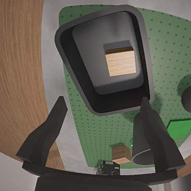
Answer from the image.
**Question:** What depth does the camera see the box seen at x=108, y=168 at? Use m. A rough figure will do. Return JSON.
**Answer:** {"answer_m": 0.43}

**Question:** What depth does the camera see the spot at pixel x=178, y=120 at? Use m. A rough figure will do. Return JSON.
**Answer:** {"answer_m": 0.26}

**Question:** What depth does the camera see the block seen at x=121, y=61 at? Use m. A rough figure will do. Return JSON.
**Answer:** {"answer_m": 0.16}

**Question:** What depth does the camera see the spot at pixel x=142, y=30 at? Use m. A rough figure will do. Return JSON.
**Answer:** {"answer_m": 0.11}

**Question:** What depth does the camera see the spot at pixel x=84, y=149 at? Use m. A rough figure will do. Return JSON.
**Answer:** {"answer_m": 0.40}

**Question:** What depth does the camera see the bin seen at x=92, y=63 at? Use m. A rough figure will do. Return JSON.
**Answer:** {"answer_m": 0.20}

